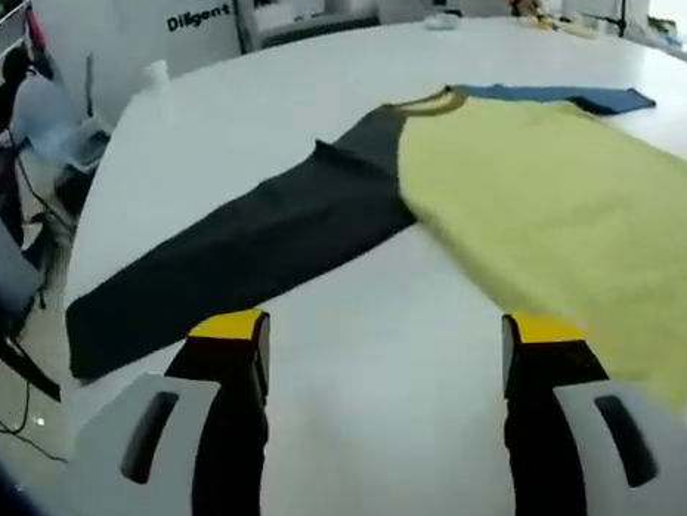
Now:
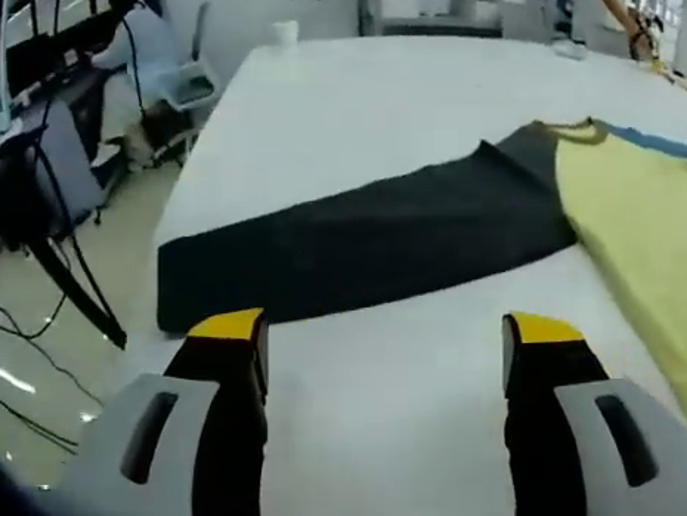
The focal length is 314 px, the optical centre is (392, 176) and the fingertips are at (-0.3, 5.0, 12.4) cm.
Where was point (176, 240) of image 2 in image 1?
[76, 301]
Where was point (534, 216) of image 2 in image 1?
[368, 205]
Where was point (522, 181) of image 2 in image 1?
[357, 171]
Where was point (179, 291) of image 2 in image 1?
[85, 345]
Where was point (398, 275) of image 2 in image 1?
[247, 287]
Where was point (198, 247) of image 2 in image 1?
[95, 302]
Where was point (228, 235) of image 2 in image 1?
[115, 285]
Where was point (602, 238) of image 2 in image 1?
[446, 210]
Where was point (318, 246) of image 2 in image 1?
[182, 276]
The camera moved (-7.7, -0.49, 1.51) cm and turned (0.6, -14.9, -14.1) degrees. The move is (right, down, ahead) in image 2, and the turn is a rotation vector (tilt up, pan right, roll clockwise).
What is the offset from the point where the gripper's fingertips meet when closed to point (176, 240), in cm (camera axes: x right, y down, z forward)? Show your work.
In image 1: (76, 301)
Lens distortion: too large to triangulate
Depth: about 21.1 cm
Right of the camera: about -17.9 cm
Down from the camera: about 5.3 cm
From the fingertips = (right, down, depth) - fingertips = (-17.9, 5.3, 21.1) - (-0.3, 5.0, 12.4) = (-17.6, 0.3, 8.7) cm
Would closing now pinch that exact spot? no
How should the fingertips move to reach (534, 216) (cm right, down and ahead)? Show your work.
In image 1: (368, 205)
Lens distortion: too large to triangulate
Depth: about 24.4 cm
Right of the camera: about 11.9 cm
Down from the camera: about 3.4 cm
From the fingertips = (right, down, depth) - fingertips = (11.9, 3.4, 24.4) - (-0.3, 5.0, 12.4) = (12.2, -1.6, 12.0) cm
Would closing now pinch that exact spot? no
